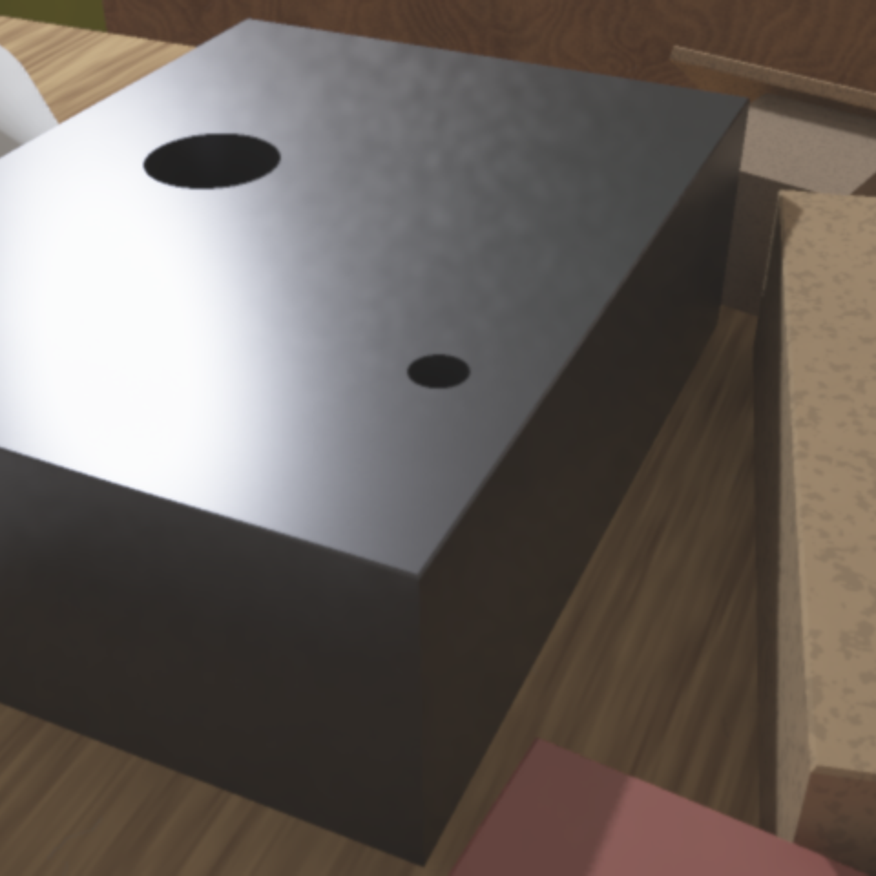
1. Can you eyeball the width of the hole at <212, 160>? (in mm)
32
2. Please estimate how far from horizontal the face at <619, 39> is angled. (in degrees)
90
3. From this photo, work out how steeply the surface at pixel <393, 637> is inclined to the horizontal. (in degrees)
90
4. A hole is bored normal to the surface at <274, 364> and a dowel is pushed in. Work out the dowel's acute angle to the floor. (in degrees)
90
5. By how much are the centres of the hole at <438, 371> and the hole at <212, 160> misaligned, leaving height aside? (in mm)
104
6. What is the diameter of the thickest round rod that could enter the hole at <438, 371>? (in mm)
11
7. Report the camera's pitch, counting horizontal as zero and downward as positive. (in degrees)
36
